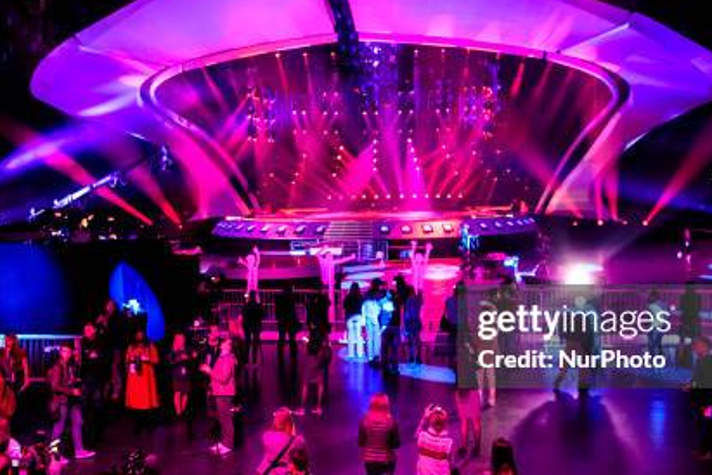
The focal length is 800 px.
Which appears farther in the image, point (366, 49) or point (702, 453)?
point (366, 49)

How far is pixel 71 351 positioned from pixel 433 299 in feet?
32.8

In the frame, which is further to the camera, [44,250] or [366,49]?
[366,49]

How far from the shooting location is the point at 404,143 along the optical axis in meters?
35.0

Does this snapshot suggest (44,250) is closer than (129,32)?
Yes

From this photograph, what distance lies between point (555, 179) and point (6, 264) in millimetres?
22646

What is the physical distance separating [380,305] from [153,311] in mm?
3607

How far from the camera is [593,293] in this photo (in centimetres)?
1130

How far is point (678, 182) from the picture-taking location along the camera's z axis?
94.4 ft

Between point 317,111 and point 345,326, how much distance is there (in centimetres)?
1906

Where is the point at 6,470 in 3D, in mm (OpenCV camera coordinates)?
(-2307, 1536, 5329)

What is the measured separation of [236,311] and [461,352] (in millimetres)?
7938

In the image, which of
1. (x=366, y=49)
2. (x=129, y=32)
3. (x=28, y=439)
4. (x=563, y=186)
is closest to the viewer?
(x=28, y=439)

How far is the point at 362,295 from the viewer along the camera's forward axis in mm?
14897

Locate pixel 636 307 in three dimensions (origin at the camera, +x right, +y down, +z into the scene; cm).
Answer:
(472, 118, 1346)

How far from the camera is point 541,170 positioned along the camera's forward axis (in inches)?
1270

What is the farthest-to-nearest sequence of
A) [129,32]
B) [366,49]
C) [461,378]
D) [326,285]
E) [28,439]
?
[366,49], [129,32], [326,285], [28,439], [461,378]

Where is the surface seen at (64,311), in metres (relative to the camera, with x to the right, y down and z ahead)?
(-4.72, 1.19, 13.04)

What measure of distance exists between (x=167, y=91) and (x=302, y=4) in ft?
30.7

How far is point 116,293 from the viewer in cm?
1289

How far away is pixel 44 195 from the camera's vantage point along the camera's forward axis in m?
28.4

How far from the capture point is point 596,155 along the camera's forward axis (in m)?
28.6

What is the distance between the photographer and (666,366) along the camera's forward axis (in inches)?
495
